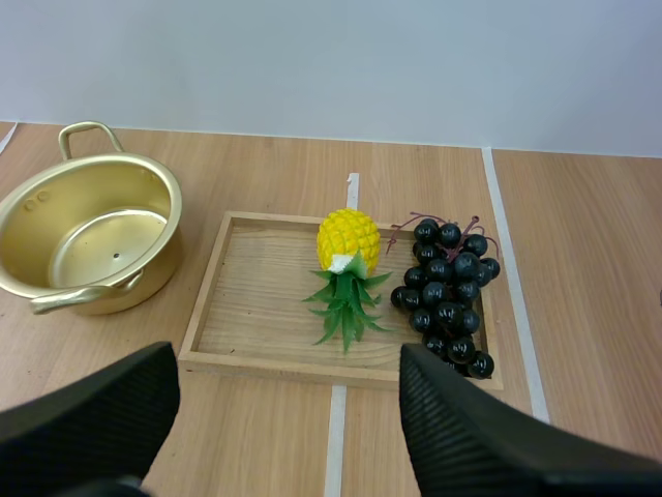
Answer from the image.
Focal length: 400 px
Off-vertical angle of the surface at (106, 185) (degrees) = 7
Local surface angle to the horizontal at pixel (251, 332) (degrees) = 0
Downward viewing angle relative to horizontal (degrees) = 55
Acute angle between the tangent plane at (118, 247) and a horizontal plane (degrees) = 3
